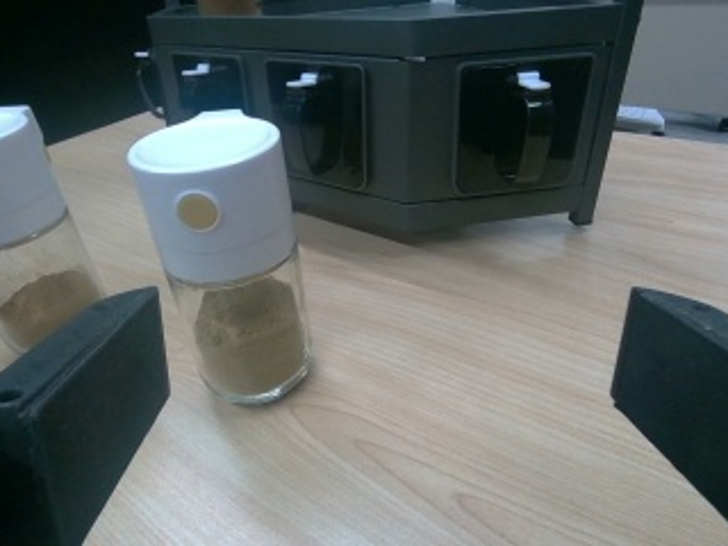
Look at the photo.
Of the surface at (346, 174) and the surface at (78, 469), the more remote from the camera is the surface at (346, 174).
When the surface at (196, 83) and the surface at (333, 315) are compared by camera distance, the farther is the surface at (196, 83).
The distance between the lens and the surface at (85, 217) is 46.5 centimeters.
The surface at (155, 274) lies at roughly 36.8 centimeters from the camera.
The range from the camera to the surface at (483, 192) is 33.4 centimeters.
